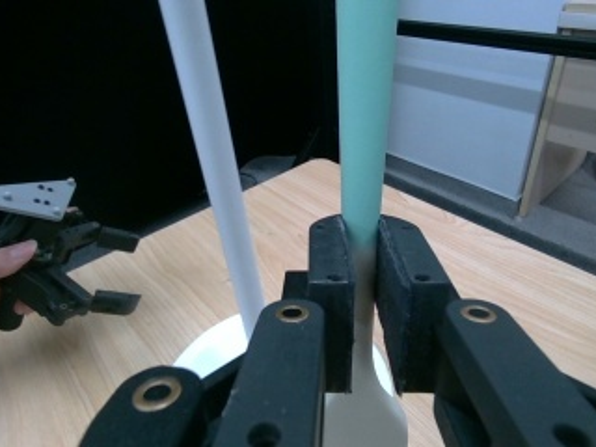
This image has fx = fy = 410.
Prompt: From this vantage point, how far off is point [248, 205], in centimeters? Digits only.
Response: 63.1

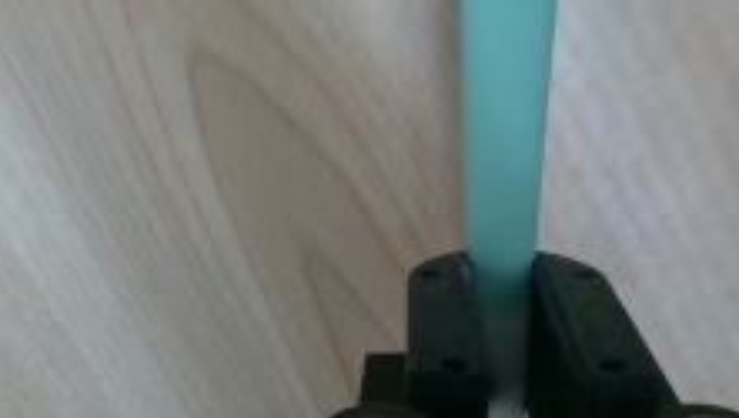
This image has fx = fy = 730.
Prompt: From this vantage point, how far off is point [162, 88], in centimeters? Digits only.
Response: 12.6

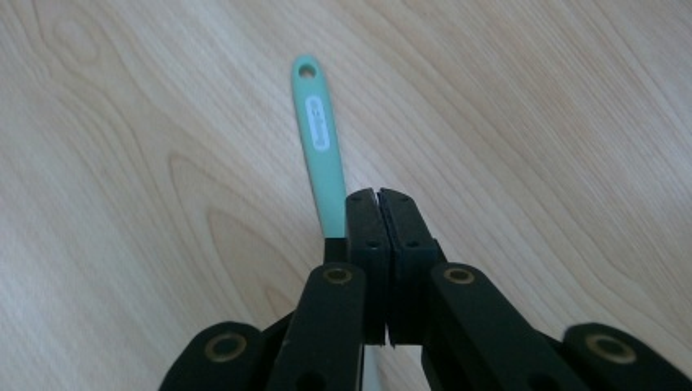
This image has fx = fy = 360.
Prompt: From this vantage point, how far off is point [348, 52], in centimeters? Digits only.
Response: 15.9

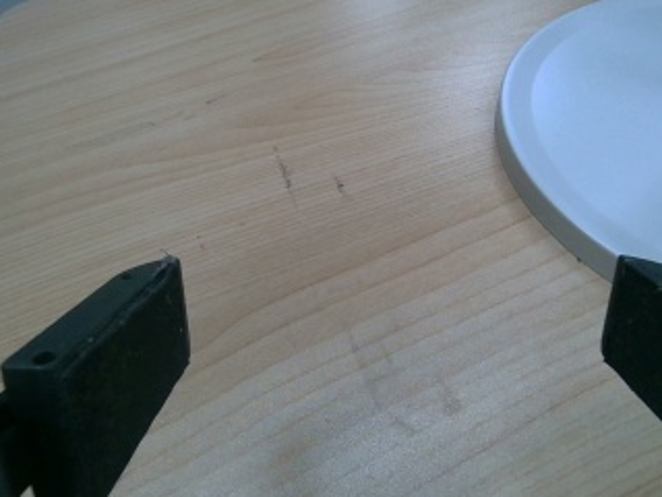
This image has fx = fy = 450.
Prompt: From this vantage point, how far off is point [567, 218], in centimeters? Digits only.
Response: 15.5

